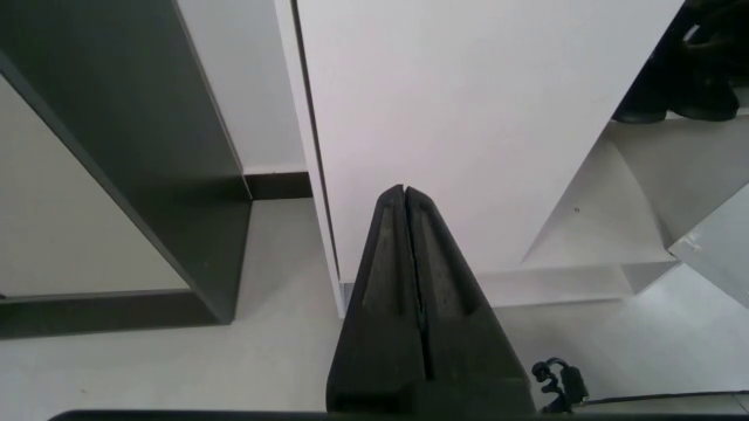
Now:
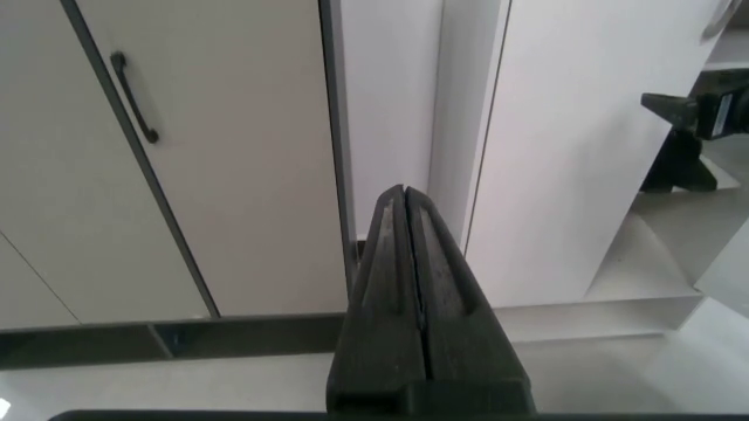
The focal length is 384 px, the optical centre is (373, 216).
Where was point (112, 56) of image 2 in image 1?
out of view
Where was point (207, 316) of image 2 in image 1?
out of view
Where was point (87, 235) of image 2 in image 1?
out of view
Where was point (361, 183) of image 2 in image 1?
[225, 97]
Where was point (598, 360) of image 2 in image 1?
[534, 334]
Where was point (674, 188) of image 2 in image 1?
[669, 115]
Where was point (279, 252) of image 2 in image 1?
[20, 221]
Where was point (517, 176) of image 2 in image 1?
[383, 96]
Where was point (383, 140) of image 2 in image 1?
[239, 31]
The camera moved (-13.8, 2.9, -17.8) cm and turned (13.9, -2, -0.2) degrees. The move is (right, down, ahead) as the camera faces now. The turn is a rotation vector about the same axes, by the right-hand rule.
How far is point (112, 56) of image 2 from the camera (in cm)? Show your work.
Same point in image 1: out of view, so can't triangulate
Estimated depth ≈ 30.3 cm
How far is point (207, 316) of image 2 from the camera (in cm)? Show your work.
Same point in image 1: out of view, so can't triangulate
Estimated depth ≈ 53.3 cm
